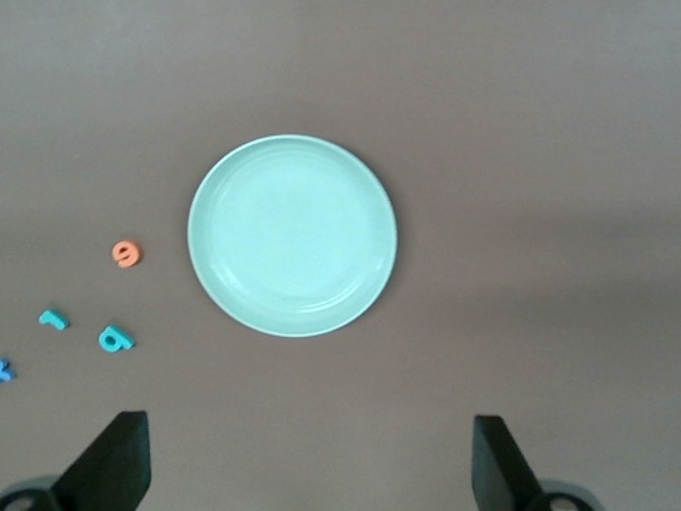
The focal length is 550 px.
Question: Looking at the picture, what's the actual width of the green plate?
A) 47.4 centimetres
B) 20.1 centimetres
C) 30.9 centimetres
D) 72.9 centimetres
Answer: B)

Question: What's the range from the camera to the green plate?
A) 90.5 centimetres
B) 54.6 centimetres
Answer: B)

